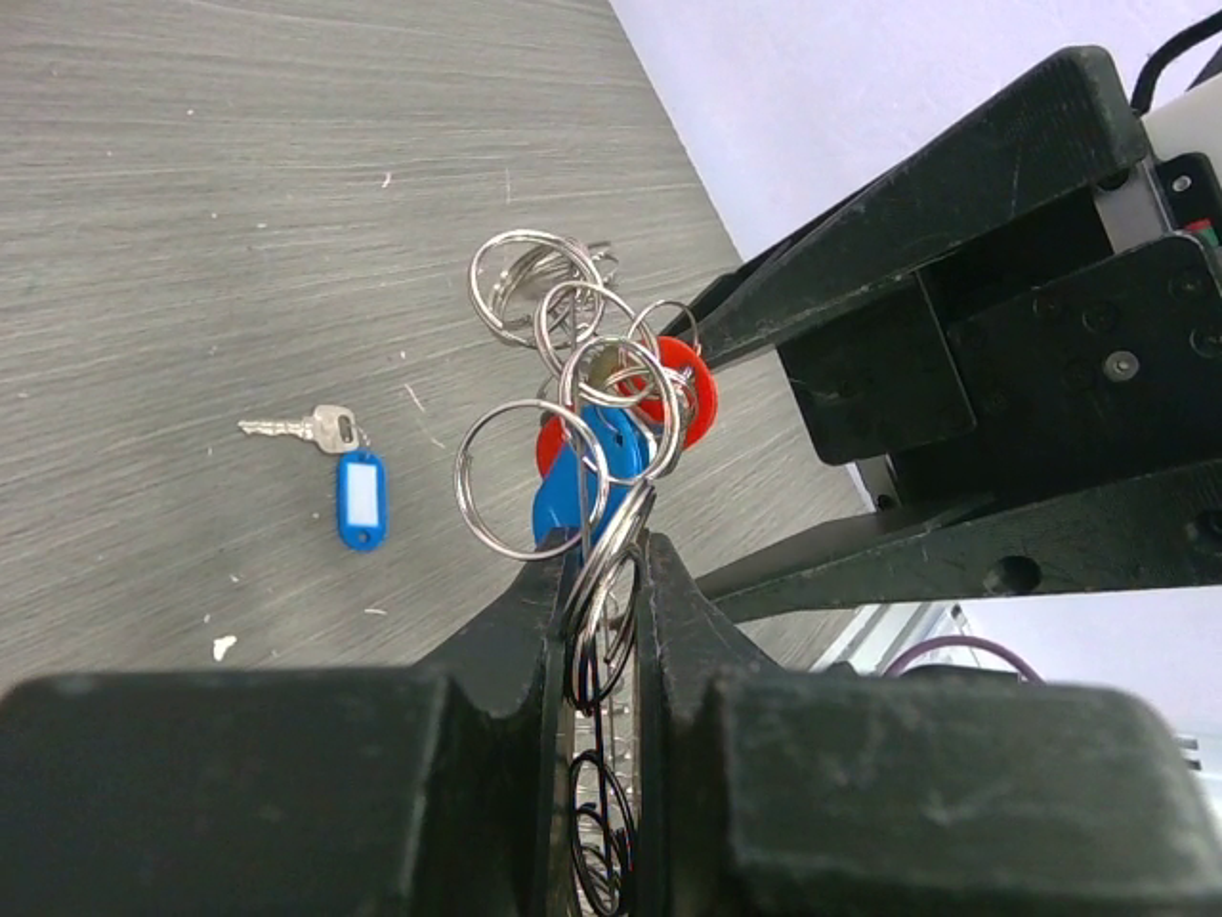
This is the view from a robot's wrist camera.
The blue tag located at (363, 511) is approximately 2.3 centimeters in width.
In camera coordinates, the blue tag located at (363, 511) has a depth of 34.8 centimeters.
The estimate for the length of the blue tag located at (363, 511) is 4.9 centimeters.
